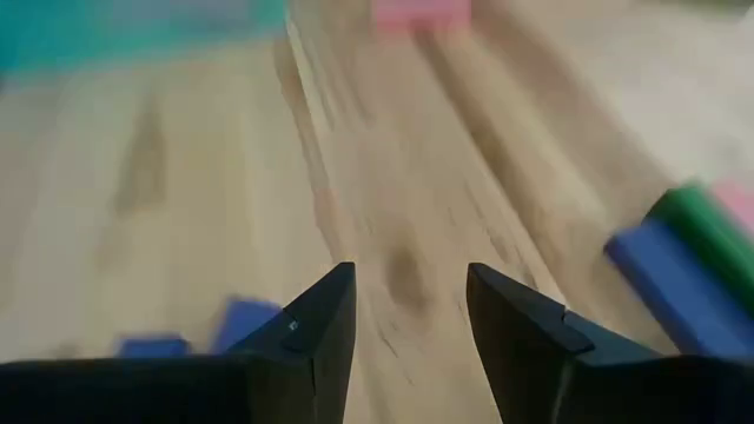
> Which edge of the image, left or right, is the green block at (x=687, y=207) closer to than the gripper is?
right
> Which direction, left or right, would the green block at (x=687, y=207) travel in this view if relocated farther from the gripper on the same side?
right
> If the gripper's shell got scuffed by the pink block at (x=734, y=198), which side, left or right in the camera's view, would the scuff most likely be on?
right
